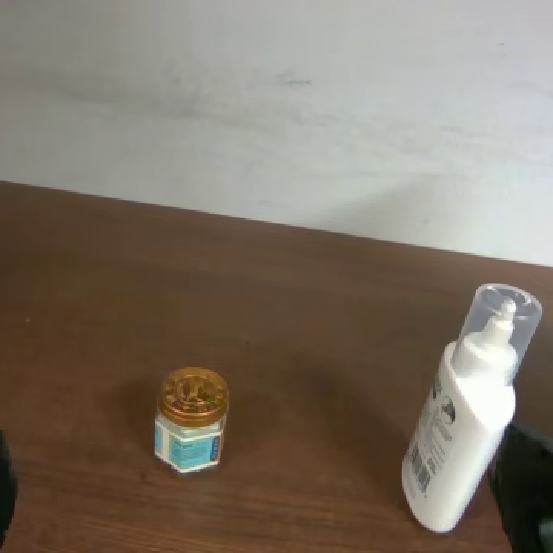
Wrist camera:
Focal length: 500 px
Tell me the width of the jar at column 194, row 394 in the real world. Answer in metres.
0.037 metres.
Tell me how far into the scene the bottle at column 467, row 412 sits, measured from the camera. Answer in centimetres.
23.1 centimetres.
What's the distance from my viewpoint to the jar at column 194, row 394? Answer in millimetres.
278 millimetres.
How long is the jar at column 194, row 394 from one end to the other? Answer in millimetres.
60 millimetres.
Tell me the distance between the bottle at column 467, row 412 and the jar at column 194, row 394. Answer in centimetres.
14.1 centimetres.
